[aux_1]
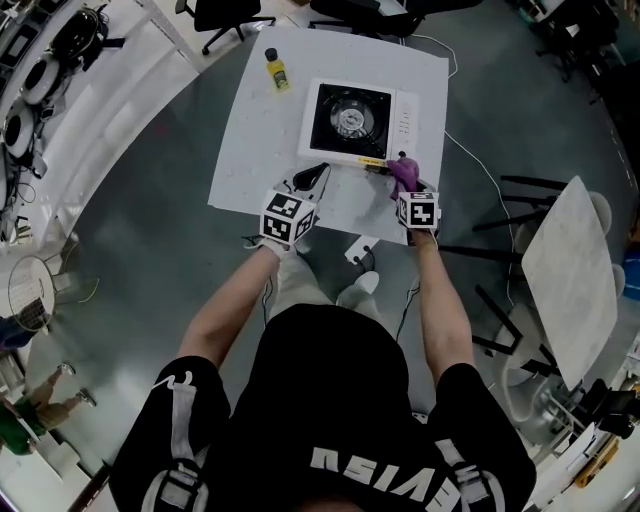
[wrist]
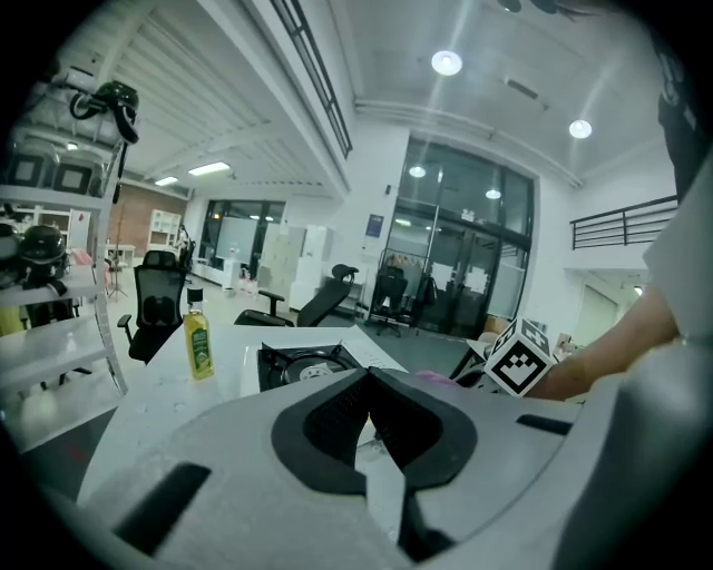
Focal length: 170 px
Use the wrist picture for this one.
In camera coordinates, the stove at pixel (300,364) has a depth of 0.31 m.
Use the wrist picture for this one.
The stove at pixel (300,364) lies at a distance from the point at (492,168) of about 5.40 m.
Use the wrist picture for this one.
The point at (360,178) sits 3.24 m from the camera.
